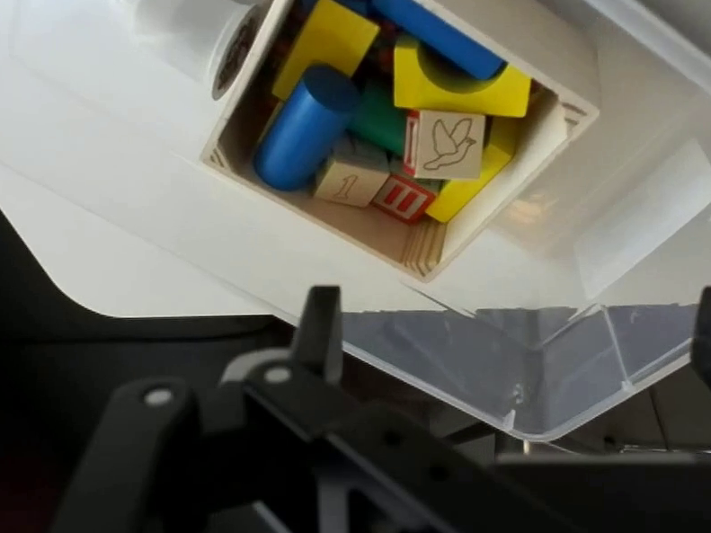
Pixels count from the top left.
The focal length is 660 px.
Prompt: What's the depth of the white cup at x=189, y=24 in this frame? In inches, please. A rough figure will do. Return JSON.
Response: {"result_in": 12}

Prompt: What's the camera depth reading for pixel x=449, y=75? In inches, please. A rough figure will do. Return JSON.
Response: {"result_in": 12}

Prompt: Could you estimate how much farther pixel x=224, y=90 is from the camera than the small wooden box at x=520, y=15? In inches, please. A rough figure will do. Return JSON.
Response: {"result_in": 2}

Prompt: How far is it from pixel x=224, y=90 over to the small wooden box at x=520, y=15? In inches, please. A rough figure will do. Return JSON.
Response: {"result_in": 6}

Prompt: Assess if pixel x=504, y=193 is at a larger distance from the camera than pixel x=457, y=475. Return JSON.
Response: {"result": true}

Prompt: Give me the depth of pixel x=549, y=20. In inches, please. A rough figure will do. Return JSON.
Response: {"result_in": 11}

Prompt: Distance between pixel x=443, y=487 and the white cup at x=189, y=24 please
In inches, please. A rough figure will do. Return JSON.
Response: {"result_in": 11}

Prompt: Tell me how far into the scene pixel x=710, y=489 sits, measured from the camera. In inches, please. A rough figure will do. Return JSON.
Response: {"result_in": 4}

